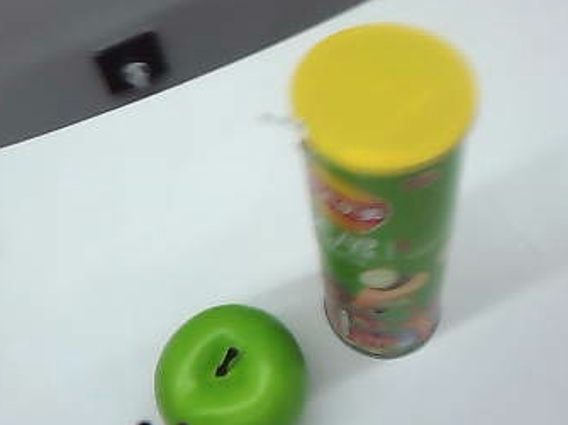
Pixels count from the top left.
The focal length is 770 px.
With respect to the apple, is the yellow lid on the right or the left as seen in the photo? Return JSON.
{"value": "right"}

Within the camera frame, is the apple situated up or down from the yellow lid? Return JSON.
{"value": "down"}

Do you think the yellow lid is narrow enough for the gripper fingers if they open to 10 centimetres? Return JSON.
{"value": true}

